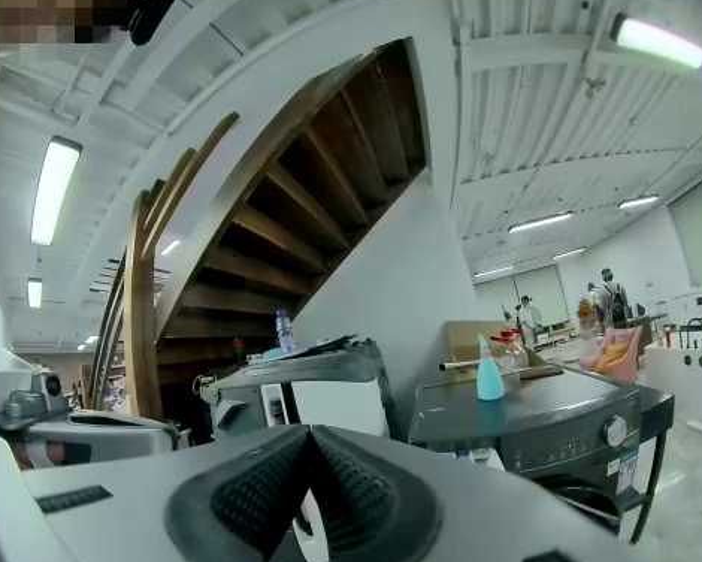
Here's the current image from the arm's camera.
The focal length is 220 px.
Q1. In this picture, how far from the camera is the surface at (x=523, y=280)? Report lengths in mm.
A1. 5349 mm

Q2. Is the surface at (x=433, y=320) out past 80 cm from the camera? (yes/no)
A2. Yes

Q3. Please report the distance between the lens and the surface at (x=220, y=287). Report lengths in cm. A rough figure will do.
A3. 139 cm

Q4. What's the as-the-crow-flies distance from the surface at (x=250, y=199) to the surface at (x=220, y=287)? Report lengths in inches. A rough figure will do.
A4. 25 in

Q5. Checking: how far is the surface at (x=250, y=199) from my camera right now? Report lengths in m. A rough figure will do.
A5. 1.18 m

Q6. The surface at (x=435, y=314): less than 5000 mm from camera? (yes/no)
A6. Yes

